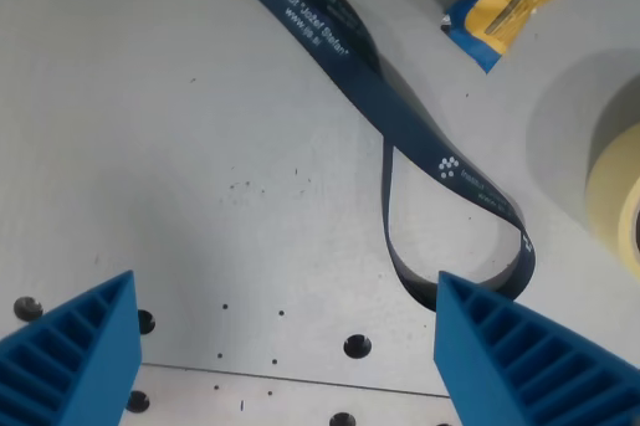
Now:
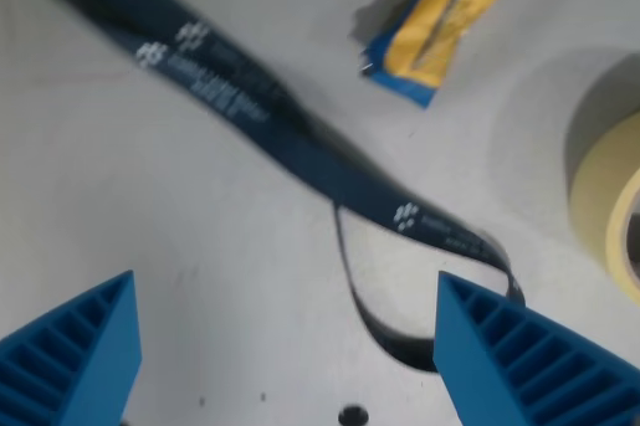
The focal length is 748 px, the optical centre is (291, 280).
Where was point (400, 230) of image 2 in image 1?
[441, 179]
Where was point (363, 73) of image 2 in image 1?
[442, 29]
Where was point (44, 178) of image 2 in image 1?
[132, 70]
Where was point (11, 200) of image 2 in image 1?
[97, 85]
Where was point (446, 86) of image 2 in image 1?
[507, 58]
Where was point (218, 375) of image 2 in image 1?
[245, 285]
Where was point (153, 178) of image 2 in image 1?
[230, 90]
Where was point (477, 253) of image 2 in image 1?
[503, 212]
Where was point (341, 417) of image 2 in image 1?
[345, 345]
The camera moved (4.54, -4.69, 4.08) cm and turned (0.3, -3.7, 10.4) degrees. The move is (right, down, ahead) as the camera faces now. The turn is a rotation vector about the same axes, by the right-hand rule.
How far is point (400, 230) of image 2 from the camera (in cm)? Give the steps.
In image 1: (441, 179)
Lens distortion: small
With the camera's turn undone = (441, 179) rotated by (-0.3, 3.7, -10.4) degrees = (471, 151)
Shift in y = 151 − 230 = -79 px
Pixels from centre = 151 − 280 = -129 px
Depth = (focal length × move down − pixels from centre × move ahead) / shift = (748 × (-4.69) − (-129) × 4.08) / (-79) = (-3508.12 − (-526.32)) / (-79) = -2981.8 / (-79) = 37.7 cm
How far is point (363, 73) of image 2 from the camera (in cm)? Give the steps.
In image 1: (442, 29)
Lens distortion: small
With the camera's turn undone = (442, 29) rotated by (-0.3, 3.7, -10.4) degrees = (444, 2)
Shift in x = 444 − 363 = 81 px
Pixels from centre = 444 − 291 = 153 px
Depth = (focal length × move right − pixels from centre × move ahead) / shift = (748 × 4.54 − 153 × 4.08) / 81 = (3395.92 − 624.24) / 81 = 2771.68 / 81 = 34.2 cm
